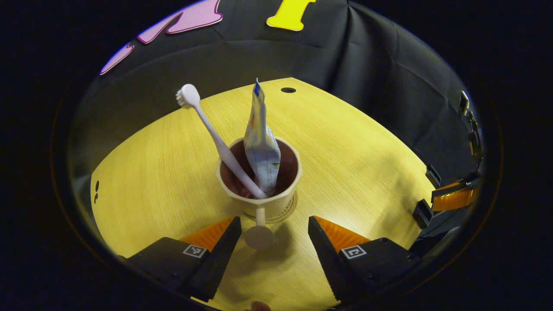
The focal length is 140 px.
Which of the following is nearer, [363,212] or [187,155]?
[363,212]

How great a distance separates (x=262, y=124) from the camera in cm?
10.1

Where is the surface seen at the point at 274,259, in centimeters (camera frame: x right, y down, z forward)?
(-0.1, 15.7, 14.1)

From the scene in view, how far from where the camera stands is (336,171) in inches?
9.17

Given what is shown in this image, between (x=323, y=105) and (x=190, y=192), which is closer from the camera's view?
(x=190, y=192)

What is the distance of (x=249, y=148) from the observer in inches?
4.73

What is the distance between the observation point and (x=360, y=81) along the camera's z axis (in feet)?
1.50

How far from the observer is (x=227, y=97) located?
0.38 metres

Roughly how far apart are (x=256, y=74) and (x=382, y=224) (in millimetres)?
607

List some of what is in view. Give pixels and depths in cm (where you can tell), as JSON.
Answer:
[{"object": "white toothpaste tube", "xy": [261, 147]}, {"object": "white toothbrush", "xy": [212, 133]}, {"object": "cream cup", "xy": [275, 205]}, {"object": "wooden table", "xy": [354, 163], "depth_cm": 24.4}, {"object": "round coaster", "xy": [294, 203], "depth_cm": 19.5}]

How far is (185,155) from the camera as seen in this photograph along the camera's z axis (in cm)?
24.2

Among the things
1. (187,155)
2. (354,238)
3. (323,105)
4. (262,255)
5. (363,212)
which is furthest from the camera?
(323,105)

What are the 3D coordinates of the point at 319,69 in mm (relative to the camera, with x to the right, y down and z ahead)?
(201, -471, 493)

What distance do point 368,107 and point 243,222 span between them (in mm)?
755

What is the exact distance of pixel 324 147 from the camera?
267 mm

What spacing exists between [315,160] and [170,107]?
0.47m

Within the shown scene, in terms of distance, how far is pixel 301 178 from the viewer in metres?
0.22

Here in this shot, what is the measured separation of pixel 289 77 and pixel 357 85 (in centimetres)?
33.5
